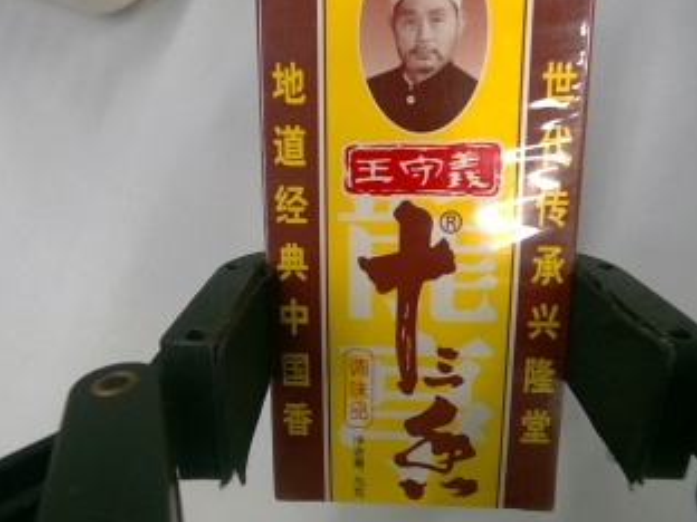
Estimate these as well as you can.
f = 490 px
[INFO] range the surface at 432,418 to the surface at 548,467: 23mm
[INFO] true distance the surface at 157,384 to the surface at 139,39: 170mm
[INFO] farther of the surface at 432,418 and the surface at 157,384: The surface at 432,418
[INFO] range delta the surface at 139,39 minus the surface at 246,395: 112mm
